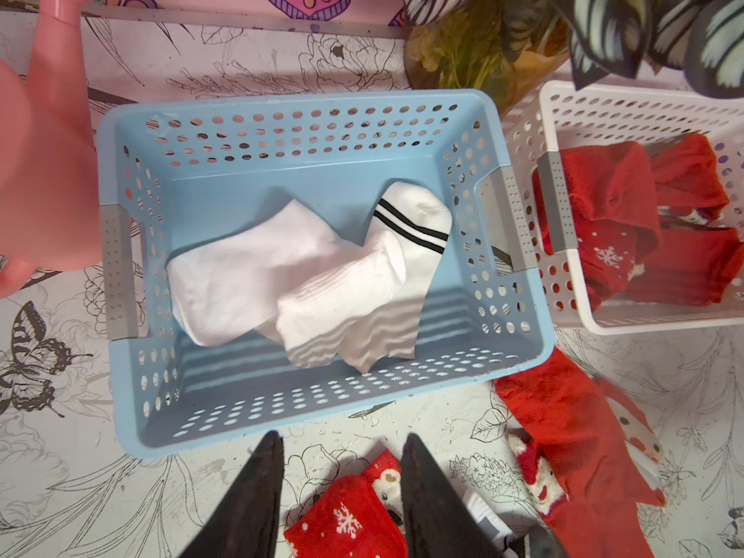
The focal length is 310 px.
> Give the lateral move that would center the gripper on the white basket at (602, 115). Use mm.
267 mm to the right
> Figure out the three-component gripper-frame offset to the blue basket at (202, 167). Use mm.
125 mm to the left, then 41 mm up, then 226 mm forward
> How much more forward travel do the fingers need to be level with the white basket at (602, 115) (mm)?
293 mm
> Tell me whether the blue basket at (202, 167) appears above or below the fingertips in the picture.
above
